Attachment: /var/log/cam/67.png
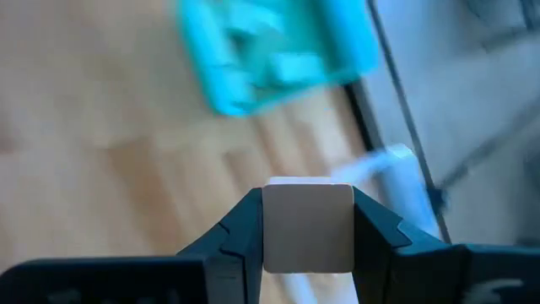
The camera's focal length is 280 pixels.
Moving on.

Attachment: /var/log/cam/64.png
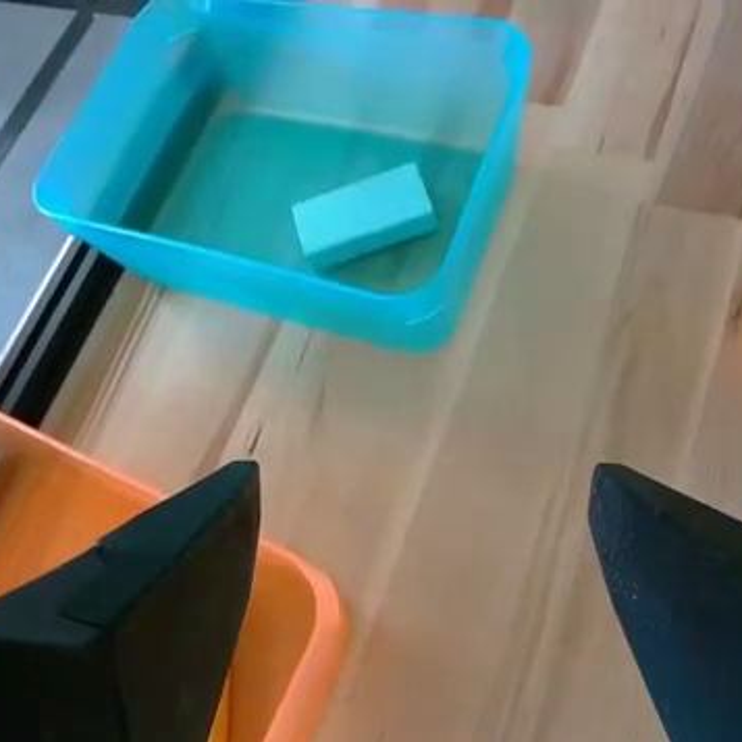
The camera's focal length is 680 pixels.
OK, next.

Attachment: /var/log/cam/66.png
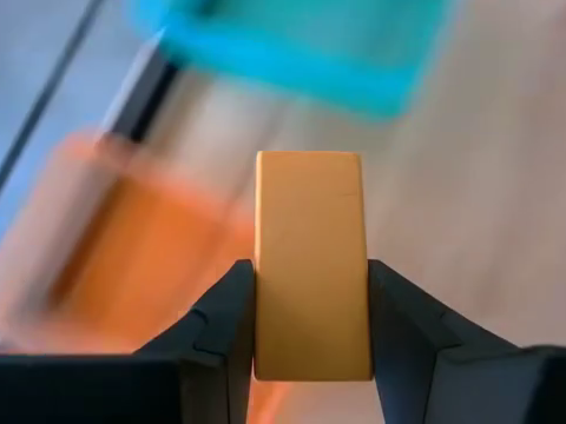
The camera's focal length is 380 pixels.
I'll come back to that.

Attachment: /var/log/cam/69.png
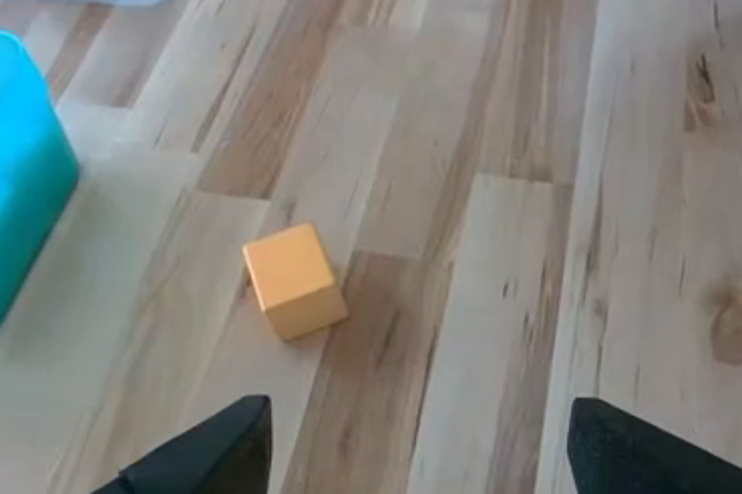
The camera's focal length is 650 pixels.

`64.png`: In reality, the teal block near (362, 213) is 0.033 m wide.
